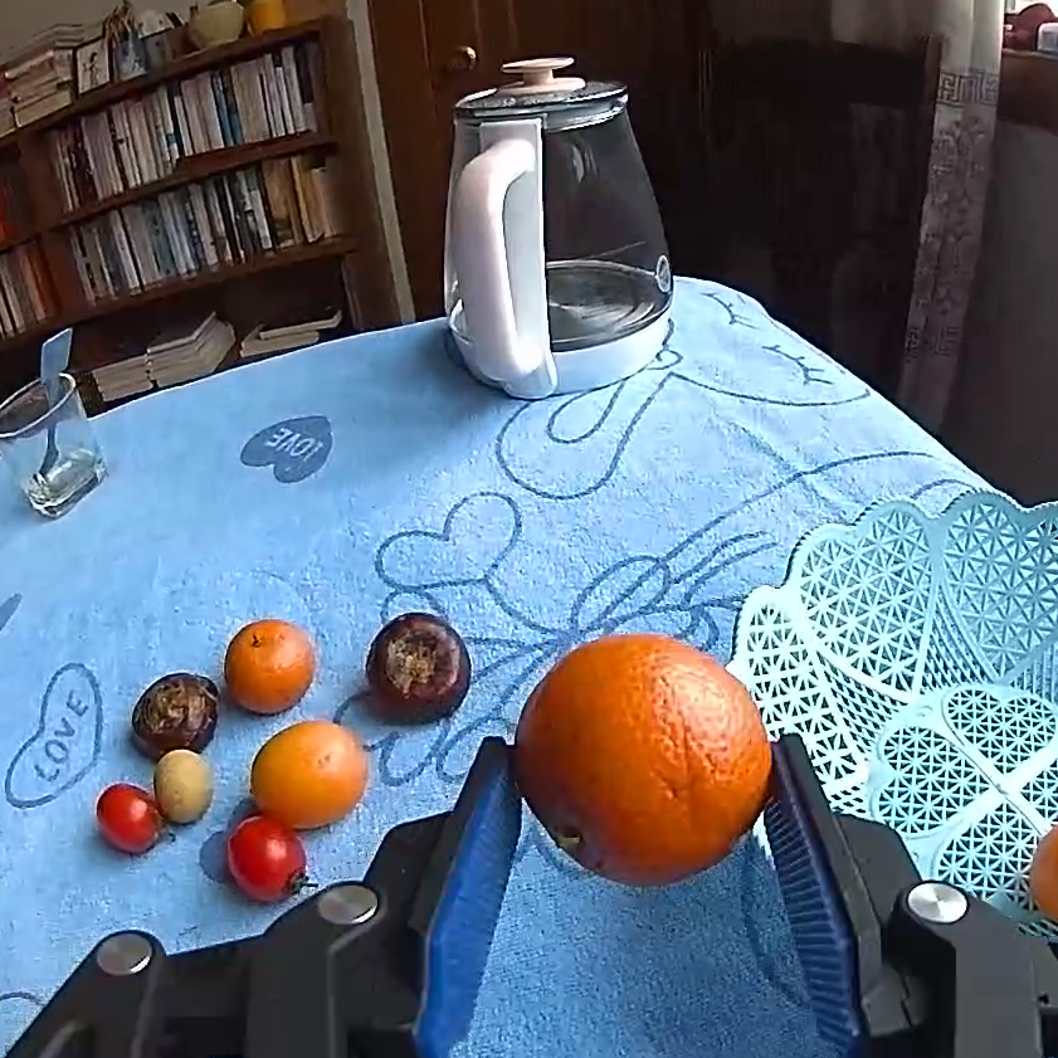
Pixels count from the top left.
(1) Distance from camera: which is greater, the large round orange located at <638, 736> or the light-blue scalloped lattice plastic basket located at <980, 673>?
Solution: The light-blue scalloped lattice plastic basket, it's more distant.
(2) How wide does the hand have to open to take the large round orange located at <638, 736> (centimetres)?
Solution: Around 3.5 centimetres across.
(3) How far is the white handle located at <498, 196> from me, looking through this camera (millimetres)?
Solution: Estimated at 360 millimetres.
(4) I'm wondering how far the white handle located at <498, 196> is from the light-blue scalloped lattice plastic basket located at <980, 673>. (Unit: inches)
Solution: Around 12.6 inches.
